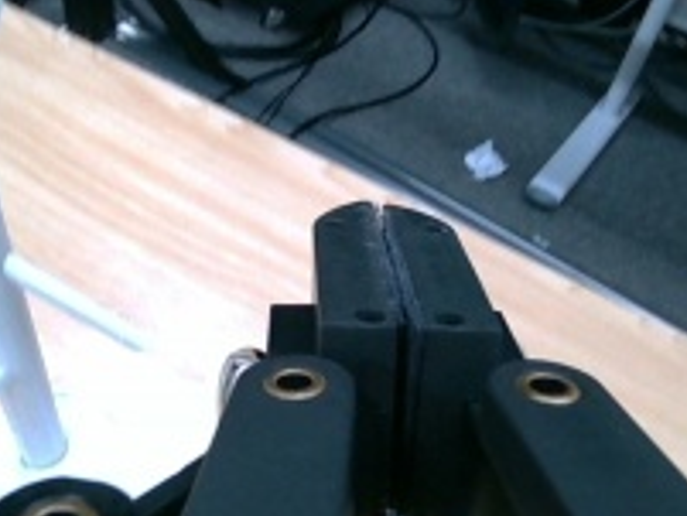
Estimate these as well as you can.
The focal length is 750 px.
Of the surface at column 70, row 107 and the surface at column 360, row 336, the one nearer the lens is the surface at column 360, row 336.
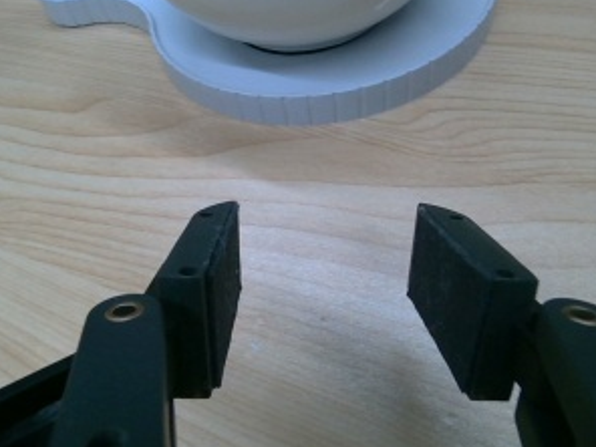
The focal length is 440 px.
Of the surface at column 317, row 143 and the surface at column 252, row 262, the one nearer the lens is the surface at column 252, row 262.
